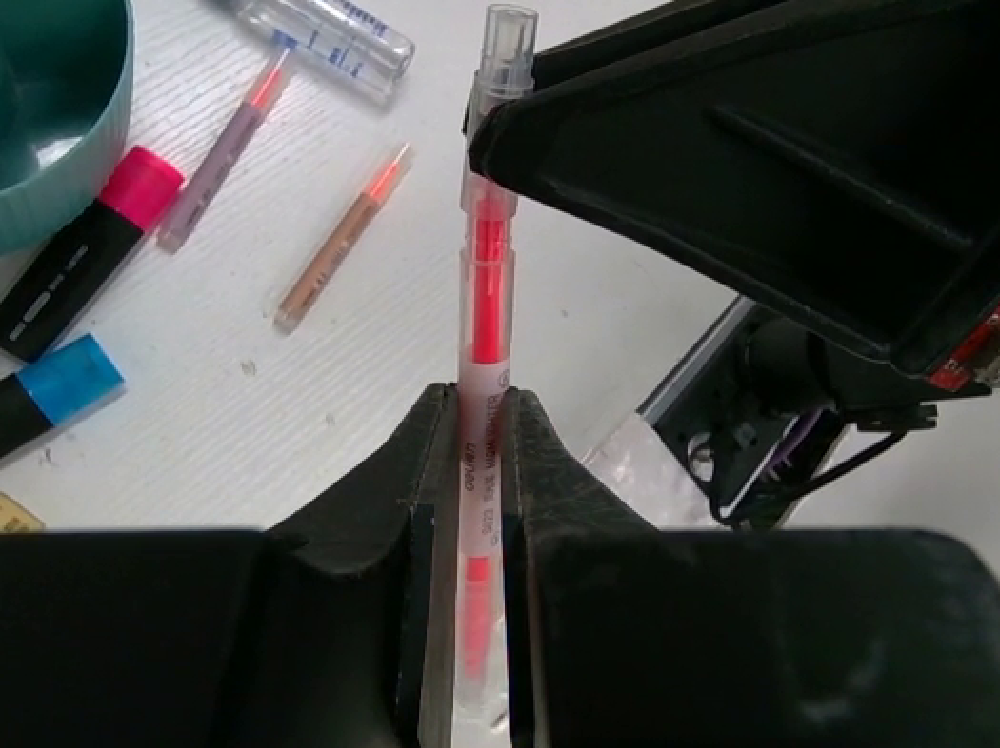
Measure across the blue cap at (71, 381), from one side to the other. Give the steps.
Real size ≈ 2.6 cm
Edges: (52, 352), (88, 406)
Size in pixels = √((88 - 52)² + (406 - 352)²) = 65 px
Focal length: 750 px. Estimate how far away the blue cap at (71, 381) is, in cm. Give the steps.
Depth = focal length × real size / size in pixels = 750 × 2.6 / 65 = 30.0 cm
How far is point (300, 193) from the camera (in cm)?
37.9
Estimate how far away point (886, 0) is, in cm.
10.3
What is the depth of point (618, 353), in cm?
45.1
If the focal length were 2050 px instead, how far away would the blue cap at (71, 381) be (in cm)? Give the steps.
Depth = focal length × real size / size in pixels = 2050 × 2.6 / 65 = 82.0 cm
